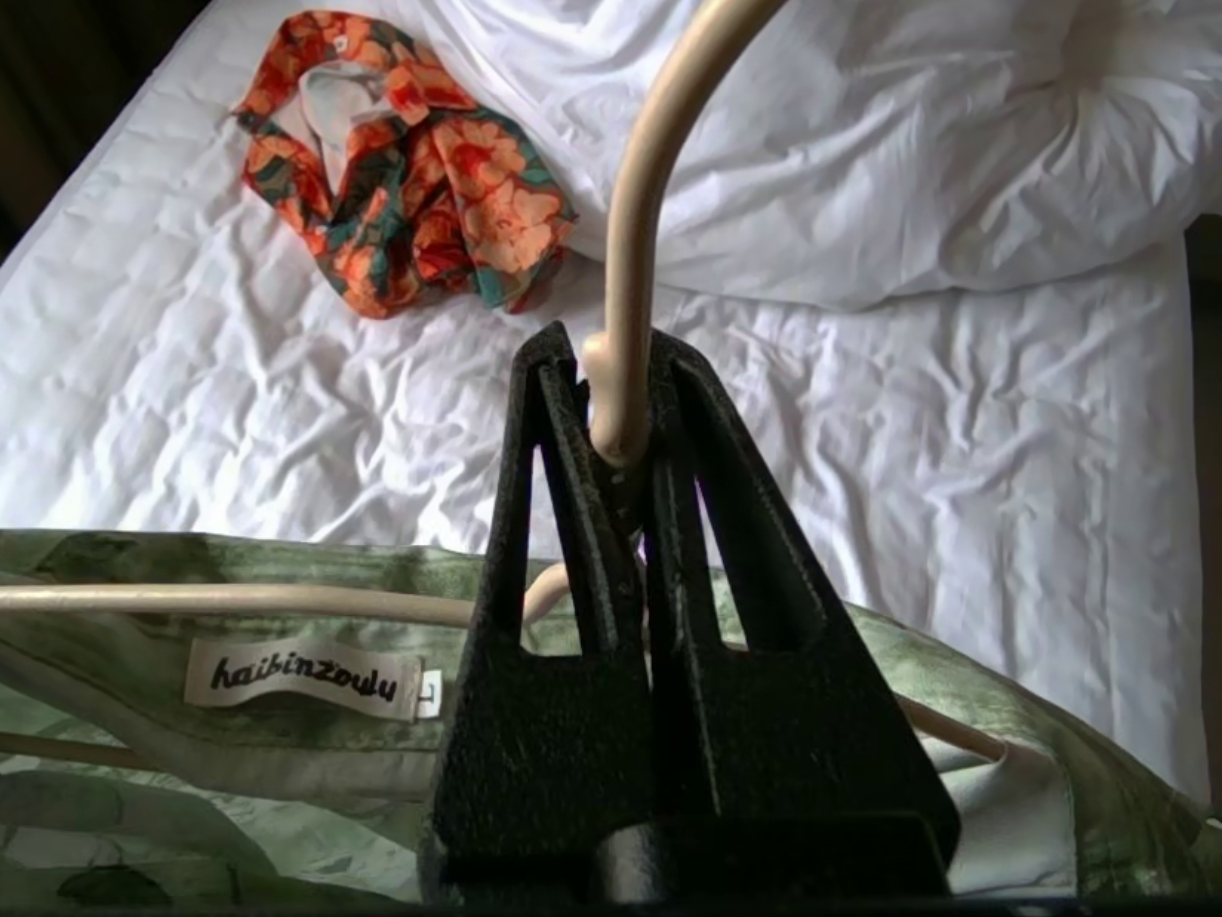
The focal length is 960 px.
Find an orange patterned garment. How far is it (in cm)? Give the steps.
Location: (442, 218)
Endpoints: (318, 268), (465, 94)
Size in pixels = √((465 − 318)² + (268 − 94)²) = 228 px
Physical size ≈ 22.9 cm
Distance = focal length × physical size / size in pixels = 960 × 22.9 / 228 = 96.4 cm
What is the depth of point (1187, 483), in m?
0.848
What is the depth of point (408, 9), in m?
1.005
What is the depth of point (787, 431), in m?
0.859
